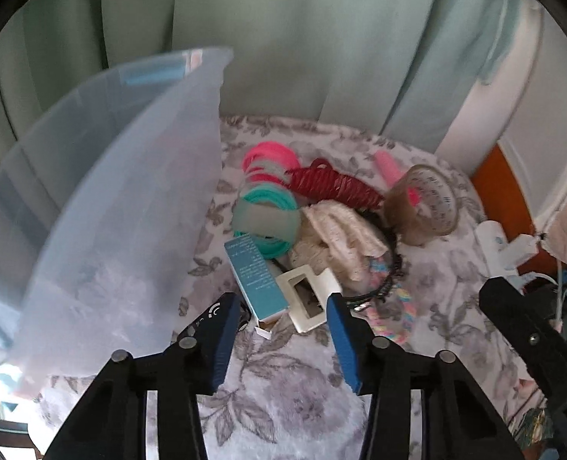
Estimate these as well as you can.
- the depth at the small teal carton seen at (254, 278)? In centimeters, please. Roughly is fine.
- 17 cm
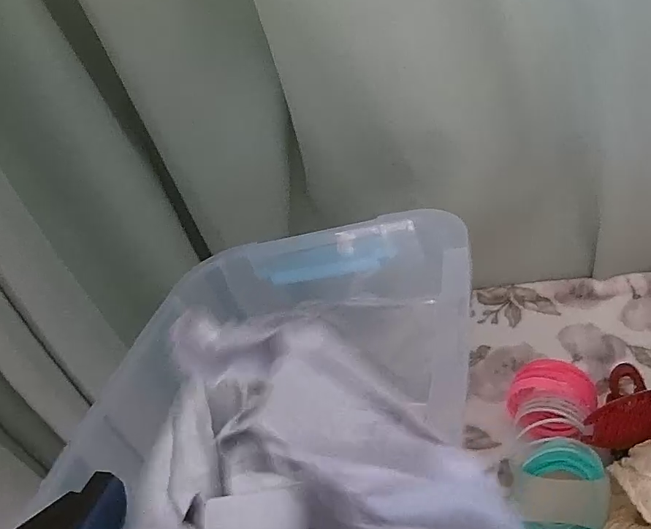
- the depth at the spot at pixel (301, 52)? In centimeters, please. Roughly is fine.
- 34 cm
